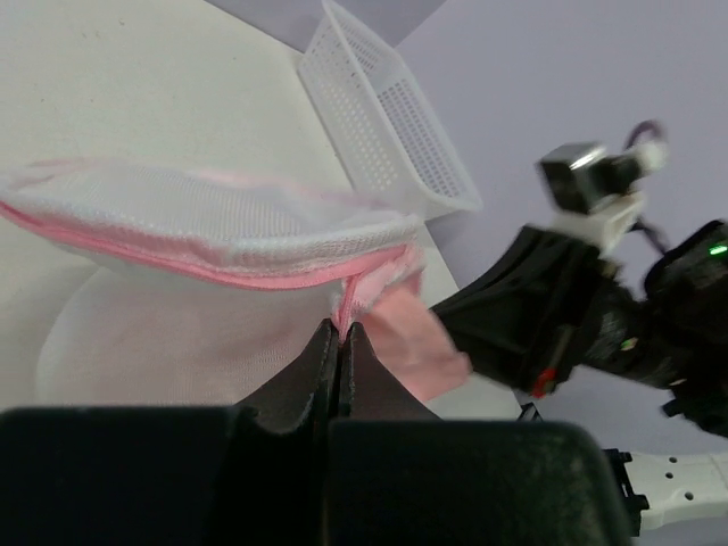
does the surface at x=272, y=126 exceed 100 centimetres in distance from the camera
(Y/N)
N.
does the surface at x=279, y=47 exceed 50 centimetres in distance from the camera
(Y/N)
Y.
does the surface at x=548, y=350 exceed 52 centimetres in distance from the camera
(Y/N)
N.
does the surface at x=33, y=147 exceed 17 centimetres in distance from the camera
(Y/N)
Y.
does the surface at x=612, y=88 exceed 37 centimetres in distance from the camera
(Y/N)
Y.
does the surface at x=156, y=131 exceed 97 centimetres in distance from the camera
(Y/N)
N.
